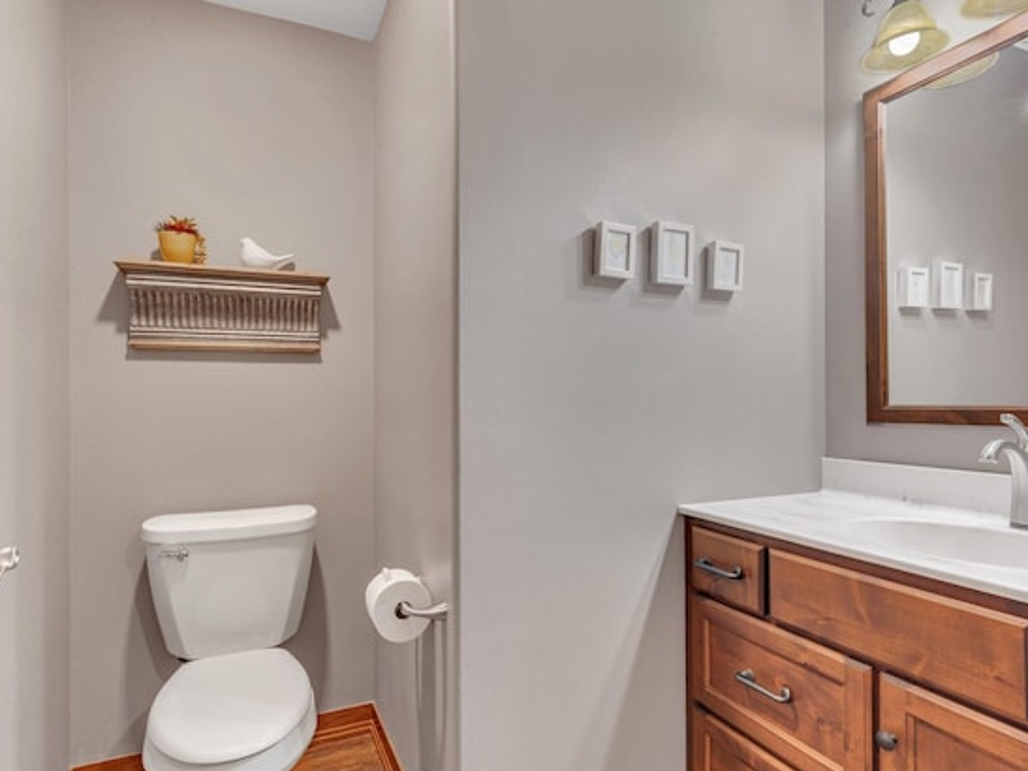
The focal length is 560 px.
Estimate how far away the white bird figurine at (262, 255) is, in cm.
184.0
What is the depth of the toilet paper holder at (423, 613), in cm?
129.3
